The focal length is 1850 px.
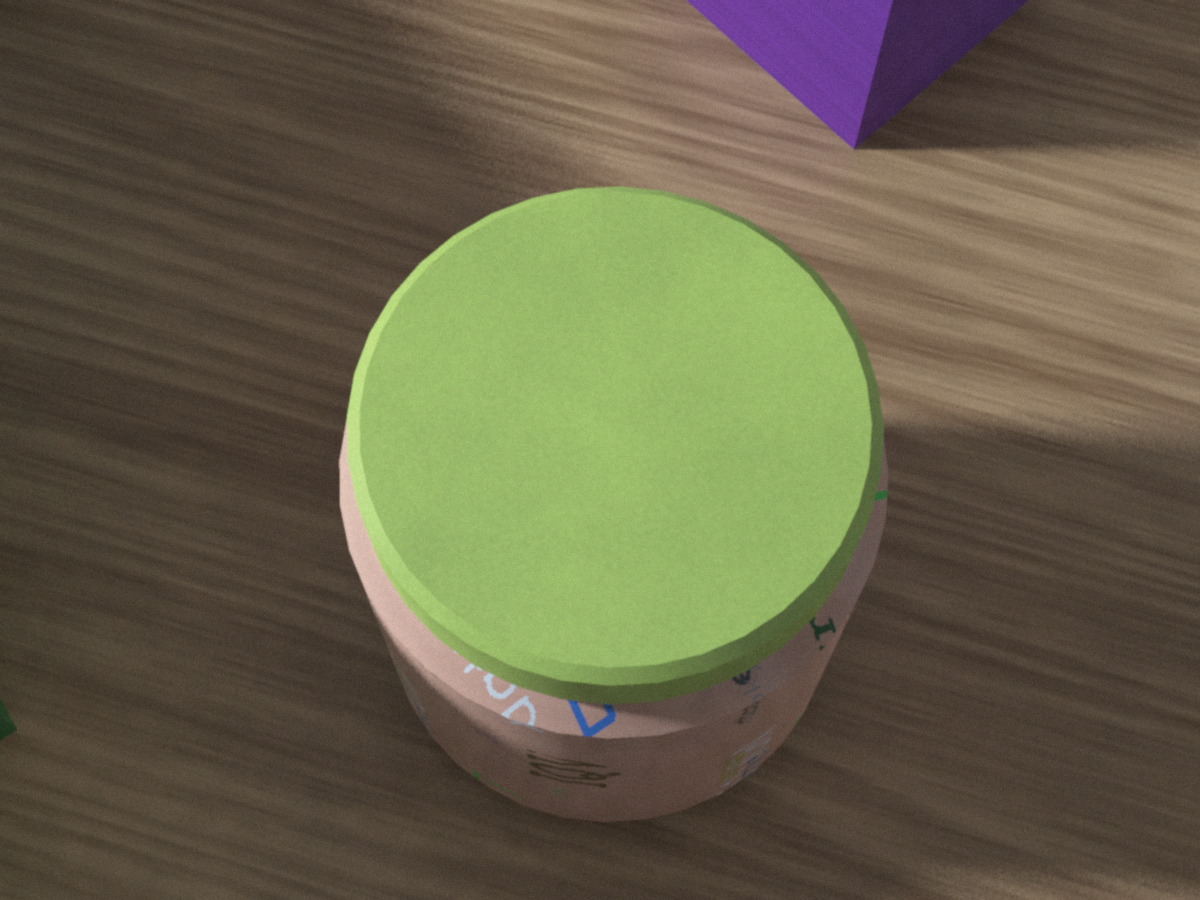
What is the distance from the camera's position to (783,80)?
39.2 cm

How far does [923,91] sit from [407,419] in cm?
17.8

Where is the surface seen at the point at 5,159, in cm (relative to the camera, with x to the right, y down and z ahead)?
(-12.5, -6.1, 38.7)

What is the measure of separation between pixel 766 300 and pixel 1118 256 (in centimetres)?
13.9

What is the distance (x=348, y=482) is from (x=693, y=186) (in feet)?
0.443

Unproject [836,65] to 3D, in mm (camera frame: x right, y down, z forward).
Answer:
(47, -77, 370)

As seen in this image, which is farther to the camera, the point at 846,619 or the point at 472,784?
the point at 472,784

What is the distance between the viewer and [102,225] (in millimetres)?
381

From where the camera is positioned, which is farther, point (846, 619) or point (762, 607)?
point (846, 619)

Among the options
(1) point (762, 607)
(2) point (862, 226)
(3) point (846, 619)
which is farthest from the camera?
(2) point (862, 226)

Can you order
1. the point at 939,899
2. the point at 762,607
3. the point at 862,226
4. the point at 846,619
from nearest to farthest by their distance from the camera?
the point at 762,607, the point at 846,619, the point at 939,899, the point at 862,226

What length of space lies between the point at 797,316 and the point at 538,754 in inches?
3.09

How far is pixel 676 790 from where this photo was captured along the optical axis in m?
0.312

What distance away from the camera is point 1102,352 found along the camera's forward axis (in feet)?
1.220

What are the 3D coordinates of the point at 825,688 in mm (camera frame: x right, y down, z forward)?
(42, 45, 347)

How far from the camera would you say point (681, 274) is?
0.271 metres

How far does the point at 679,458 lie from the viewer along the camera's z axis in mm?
261

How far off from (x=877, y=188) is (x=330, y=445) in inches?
4.93

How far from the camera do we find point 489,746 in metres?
0.295

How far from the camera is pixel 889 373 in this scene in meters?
0.370

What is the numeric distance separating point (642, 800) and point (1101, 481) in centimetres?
11.6

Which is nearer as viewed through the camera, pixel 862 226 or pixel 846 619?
pixel 846 619

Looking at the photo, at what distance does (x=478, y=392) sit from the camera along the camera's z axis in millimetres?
264
